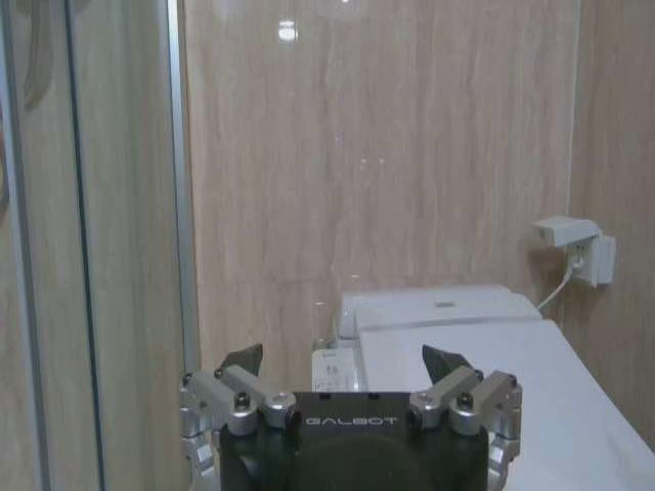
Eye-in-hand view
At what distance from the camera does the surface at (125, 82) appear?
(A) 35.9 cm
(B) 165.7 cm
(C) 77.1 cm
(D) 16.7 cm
C
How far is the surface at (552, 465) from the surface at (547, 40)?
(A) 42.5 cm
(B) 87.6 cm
B
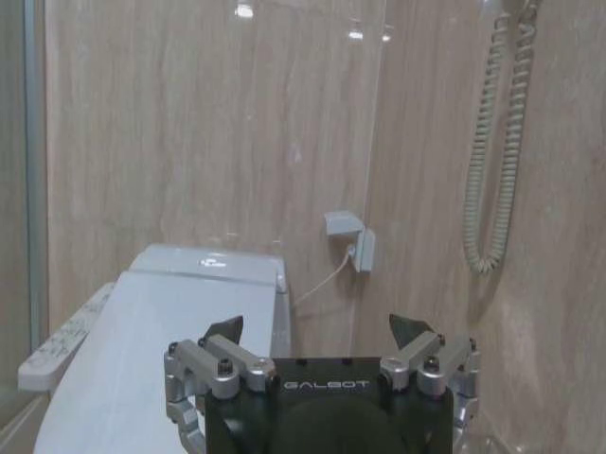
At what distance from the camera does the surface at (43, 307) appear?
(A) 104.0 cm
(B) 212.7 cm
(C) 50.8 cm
A
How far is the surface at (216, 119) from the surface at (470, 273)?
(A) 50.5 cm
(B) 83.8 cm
B
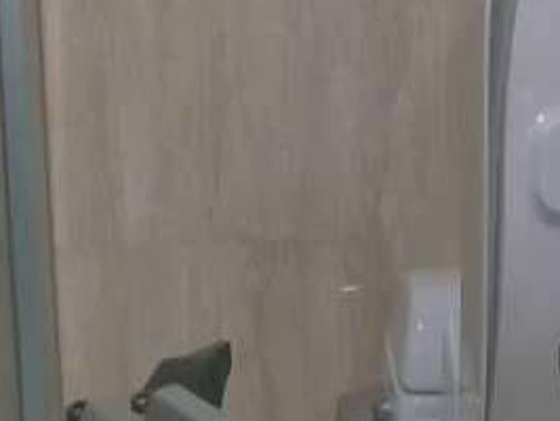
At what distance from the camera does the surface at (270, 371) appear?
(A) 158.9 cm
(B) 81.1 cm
B
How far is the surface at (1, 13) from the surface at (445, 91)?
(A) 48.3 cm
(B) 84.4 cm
A
